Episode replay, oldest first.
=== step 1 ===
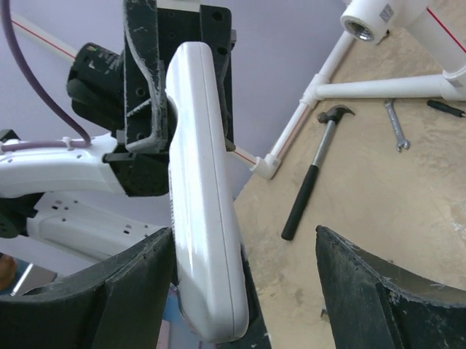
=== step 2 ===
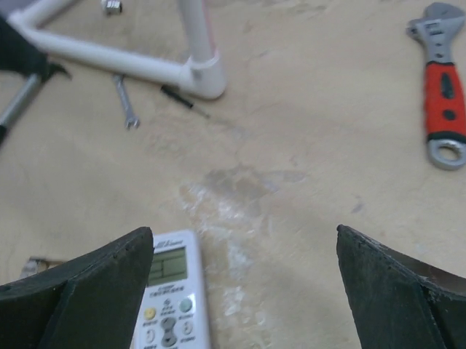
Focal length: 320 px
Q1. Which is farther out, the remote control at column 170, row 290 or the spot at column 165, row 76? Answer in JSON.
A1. {"estimate": "spot at column 165, row 76"}

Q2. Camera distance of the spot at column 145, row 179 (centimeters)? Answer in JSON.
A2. {"estimate_cm": 31.0}

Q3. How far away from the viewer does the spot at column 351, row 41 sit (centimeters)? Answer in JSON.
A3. {"estimate_cm": 38.6}

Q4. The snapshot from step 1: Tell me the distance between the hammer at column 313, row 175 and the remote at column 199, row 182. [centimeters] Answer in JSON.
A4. {"estimate_cm": 40.6}

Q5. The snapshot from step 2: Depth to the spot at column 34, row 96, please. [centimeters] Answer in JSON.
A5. {"estimate_cm": 41.9}

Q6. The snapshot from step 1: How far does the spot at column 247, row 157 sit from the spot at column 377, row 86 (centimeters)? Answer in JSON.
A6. {"estimate_cm": 27.5}

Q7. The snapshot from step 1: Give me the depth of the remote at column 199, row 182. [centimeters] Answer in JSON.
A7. {"estimate_cm": 11.7}

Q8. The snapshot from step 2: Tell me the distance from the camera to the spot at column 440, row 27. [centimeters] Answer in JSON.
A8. {"estimate_cm": 35.5}

